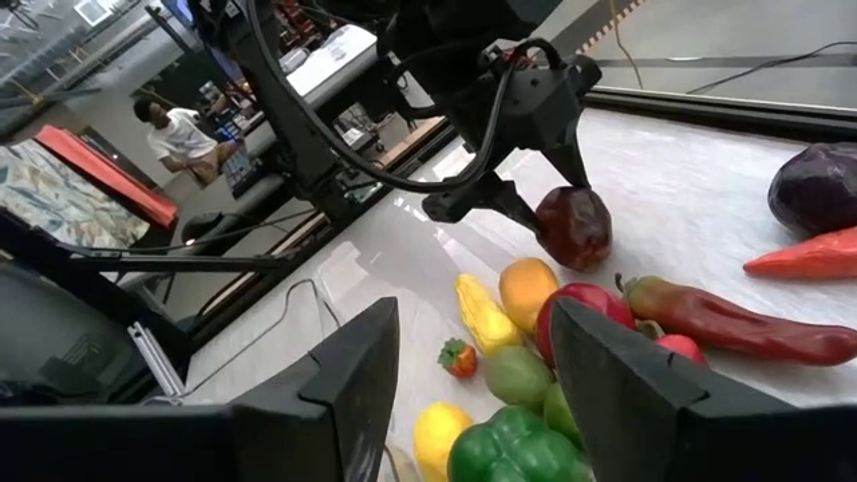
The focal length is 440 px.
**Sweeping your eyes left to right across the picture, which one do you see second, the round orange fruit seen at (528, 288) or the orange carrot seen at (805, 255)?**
the orange carrot

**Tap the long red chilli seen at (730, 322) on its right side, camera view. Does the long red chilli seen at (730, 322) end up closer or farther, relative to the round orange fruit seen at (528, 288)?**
closer

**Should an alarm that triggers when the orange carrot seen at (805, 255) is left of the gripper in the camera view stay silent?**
yes

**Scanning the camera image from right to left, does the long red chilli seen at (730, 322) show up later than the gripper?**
no

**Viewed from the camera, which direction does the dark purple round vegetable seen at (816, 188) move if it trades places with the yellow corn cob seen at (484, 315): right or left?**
left

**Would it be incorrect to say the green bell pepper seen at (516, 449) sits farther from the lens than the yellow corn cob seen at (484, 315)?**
yes

